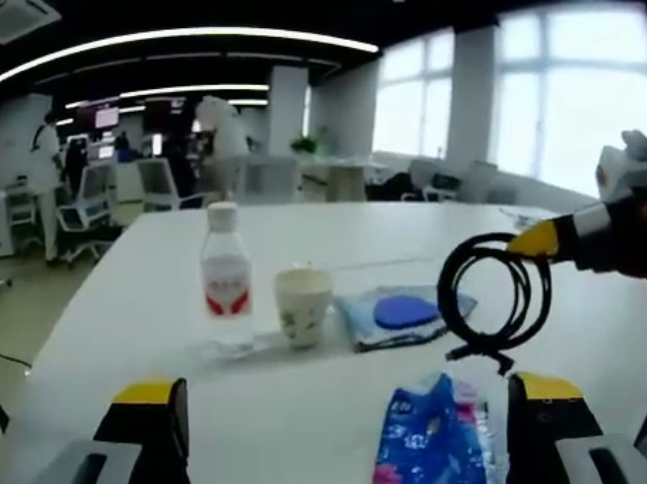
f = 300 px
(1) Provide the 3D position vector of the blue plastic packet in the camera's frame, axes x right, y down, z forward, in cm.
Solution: 8.0, 17.0, 19.6
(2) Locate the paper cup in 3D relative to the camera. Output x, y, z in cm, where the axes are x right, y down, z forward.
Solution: -4.3, 4.3, 35.4
